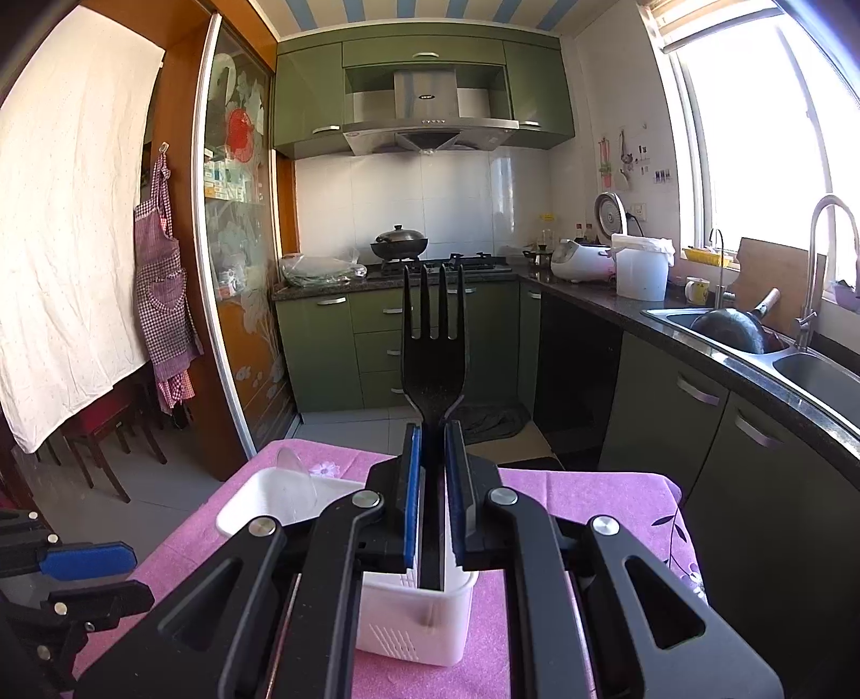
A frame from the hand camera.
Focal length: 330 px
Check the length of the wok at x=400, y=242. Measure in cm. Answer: Somewhere around 30.7 cm.
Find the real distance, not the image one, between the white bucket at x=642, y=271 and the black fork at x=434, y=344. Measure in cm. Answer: approx 109.5 cm
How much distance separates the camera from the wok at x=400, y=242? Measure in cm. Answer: The wok at x=400, y=242 sits about 165.3 cm away.
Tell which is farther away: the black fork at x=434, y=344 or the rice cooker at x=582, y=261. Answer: The rice cooker lies farther out.
